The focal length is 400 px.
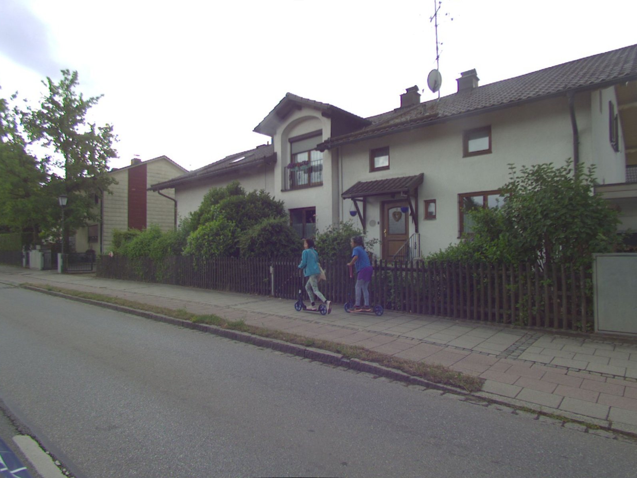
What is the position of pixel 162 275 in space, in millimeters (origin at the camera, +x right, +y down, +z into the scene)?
(-5637, 1266, 14070)

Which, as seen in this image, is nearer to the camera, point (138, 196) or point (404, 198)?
point (404, 198)

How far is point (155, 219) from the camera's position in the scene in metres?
31.9

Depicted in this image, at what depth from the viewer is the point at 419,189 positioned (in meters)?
12.5

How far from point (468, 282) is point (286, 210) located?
949 cm

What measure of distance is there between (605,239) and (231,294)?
8.53m

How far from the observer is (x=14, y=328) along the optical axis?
7.05 metres

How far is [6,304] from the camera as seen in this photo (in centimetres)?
1001

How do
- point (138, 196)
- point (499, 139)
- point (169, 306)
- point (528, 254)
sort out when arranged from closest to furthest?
1. point (528, 254)
2. point (169, 306)
3. point (499, 139)
4. point (138, 196)

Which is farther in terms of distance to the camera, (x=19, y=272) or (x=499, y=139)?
(x=19, y=272)

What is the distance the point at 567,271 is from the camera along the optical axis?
616 centimetres

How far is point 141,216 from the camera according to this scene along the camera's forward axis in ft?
102

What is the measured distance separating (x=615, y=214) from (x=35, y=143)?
102ft

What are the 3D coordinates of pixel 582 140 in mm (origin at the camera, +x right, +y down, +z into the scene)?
(6305, -2286, 9799)

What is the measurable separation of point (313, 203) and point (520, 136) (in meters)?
7.01

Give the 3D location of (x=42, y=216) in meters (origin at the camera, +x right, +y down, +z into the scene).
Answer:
(-18.30, -1.46, 25.54)

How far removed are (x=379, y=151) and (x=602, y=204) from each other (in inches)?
311

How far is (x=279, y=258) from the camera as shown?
10456 mm

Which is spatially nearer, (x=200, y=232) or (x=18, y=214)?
(x=200, y=232)

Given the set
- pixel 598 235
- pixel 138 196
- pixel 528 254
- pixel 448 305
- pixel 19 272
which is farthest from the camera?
pixel 138 196

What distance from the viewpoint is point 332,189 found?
14262mm

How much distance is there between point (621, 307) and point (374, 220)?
27.0 feet

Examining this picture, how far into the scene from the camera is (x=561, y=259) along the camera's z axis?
249 inches
